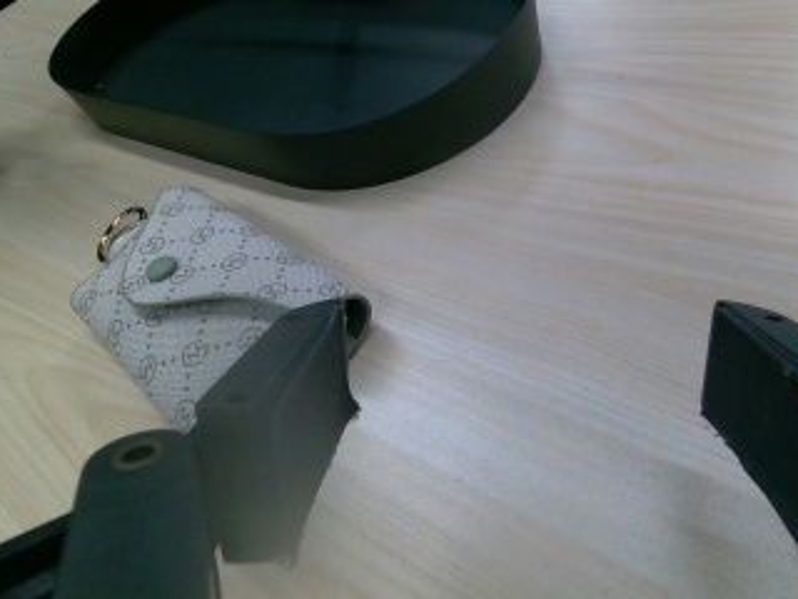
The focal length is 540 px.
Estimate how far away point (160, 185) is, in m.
0.257
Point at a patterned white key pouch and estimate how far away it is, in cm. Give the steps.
Position in the image: (198, 280)
Opposite edges: (143, 386), (284, 245)
Size in the image = sqrt((284 - 143)^2 + (386 - 245)^2) = 199 px
Actual size ≈ 6.0 cm
Depth = focal length * actual size / size in the image = 540 * 6.0 / 199 = 16.3 cm
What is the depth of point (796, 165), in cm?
17.7
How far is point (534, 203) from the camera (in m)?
0.195
